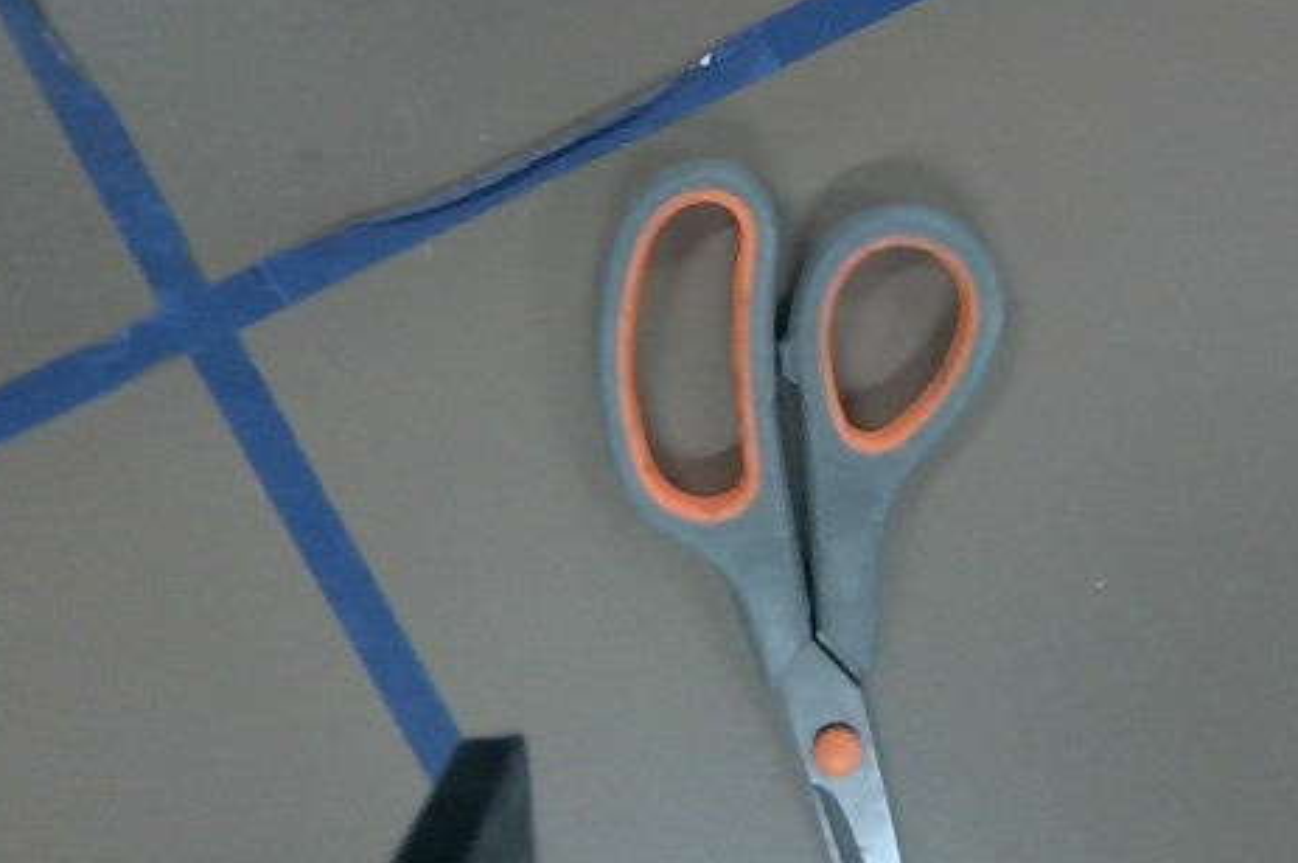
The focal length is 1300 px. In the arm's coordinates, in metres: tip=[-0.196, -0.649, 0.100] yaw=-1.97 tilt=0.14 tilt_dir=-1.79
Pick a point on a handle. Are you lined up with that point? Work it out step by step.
Handle: at (738, 522)
Going straight down, the gripper lands at: (822, 551)
Gap right in the picture ≈ -0.015 m
Gap up in the picture ≈ 0.005 m
Picture right, in the arm's axes = (cos(yaw), sin(yaw)) = (cos(-1.97), sin(-1.97)) = (-0.389, -0.921)
Picture up, in the arm's axes = (-sin(yaw), cos(yaw)) = (0.921, -0.389)
Move = gap right × picture right + gap up × picture up = -0.015 × (-0.389, -0.921) + 0.005 × (0.921, -0.389) = (0.010, 0.012) m
Goal = tip + move = (-0.196, -0.649) + (0.010, 0.012) = (-0.186, -0.637) m
Length of the move = √(0.010² + 0.012²) = 0.016 m
Lined up (within 0.02 m)? 0.016 < 0.02, so yes
